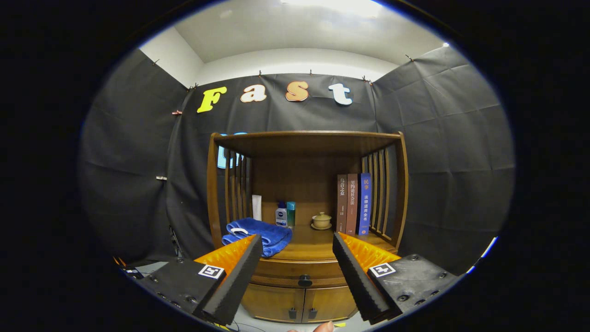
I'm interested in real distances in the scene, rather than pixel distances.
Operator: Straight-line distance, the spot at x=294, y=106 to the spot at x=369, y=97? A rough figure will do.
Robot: 75 cm
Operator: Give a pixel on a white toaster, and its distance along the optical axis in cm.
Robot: Not in this picture
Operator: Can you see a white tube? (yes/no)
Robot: Yes
